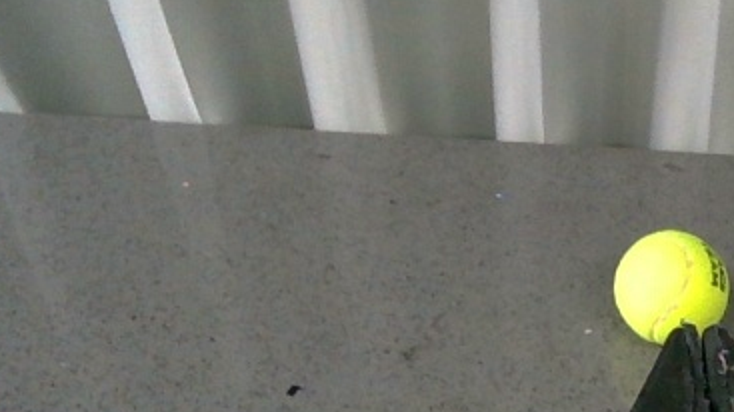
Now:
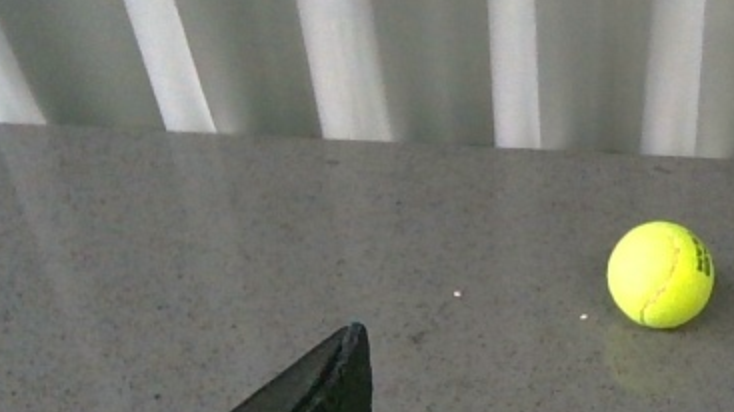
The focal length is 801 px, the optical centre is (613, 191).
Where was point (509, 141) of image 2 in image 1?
[510, 133]
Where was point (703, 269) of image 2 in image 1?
[717, 283]
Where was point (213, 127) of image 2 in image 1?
[197, 116]
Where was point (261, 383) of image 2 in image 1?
[238, 404]
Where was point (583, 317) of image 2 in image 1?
[587, 331]
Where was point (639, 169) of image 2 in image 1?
[648, 166]
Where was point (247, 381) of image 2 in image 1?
[223, 401]
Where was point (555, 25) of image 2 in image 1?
[560, 12]
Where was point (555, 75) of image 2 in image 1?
[559, 65]
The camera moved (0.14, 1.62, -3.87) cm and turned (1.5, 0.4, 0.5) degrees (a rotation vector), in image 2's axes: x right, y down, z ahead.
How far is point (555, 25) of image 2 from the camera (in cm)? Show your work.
Same point in image 1: (560, 12)
Lens distortion: small
With the camera's turn undone = (560, 12) rotated by (-1.5, -0.4, -0.5) degrees = (553, 34)
Parallax in y = 34 - 25 = 9 px, too small to triangulate
Estimated depth ≈ 64.8 cm
